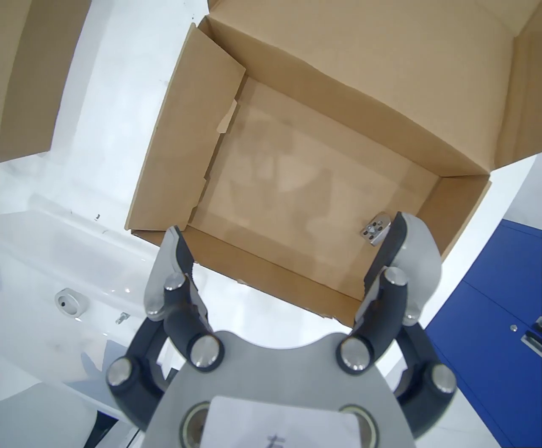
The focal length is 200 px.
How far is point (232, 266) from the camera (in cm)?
23.6
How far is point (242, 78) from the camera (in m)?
0.229
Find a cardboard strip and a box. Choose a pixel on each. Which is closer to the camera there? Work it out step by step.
Cardboard strip: at (206, 79), depth: about 18.6 cm
Box: at (303, 119), depth: about 24.2 cm
Compare the depths: 18.6 < 24.2
Answer: cardboard strip
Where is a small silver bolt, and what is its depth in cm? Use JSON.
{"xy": [119, 371], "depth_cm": 6.2}
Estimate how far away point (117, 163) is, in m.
0.256
